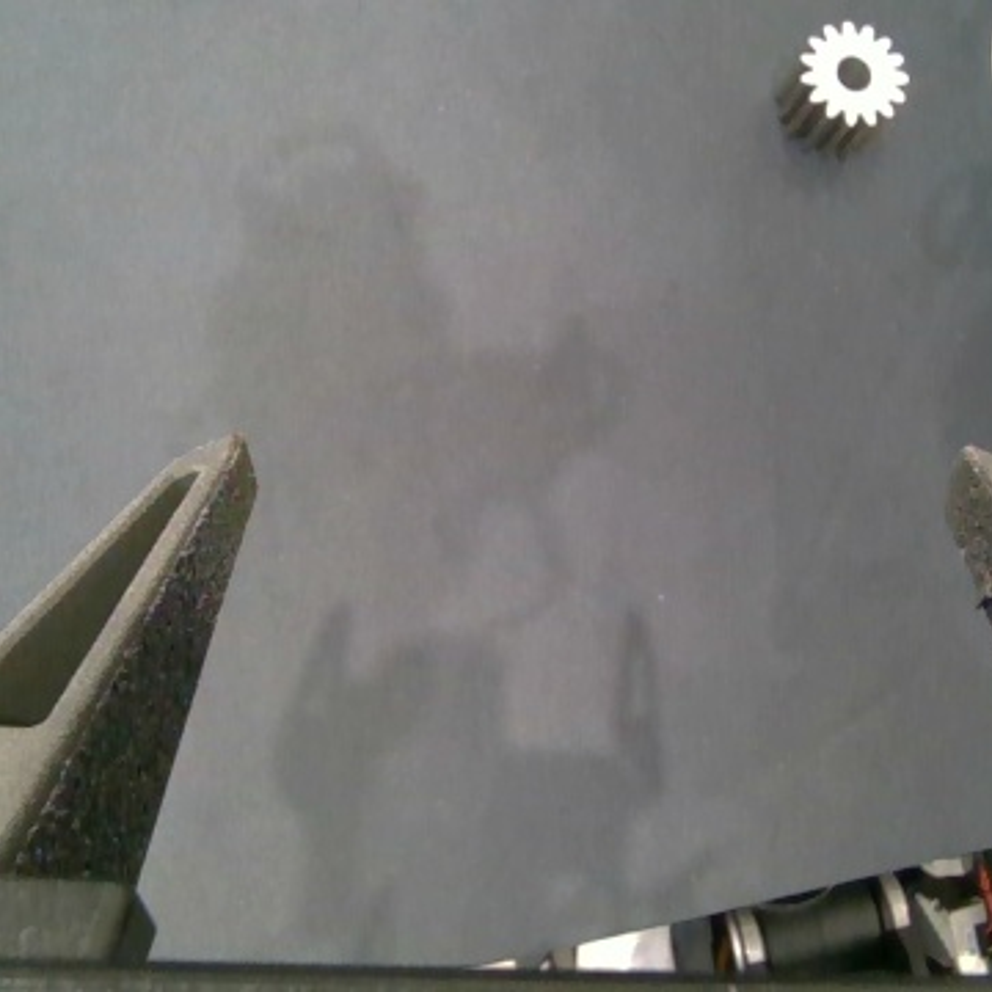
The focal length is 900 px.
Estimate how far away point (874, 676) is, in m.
0.335
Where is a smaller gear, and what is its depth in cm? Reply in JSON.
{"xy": [841, 92], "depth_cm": 33.9}
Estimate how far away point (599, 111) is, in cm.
35.3
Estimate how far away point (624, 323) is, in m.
0.342
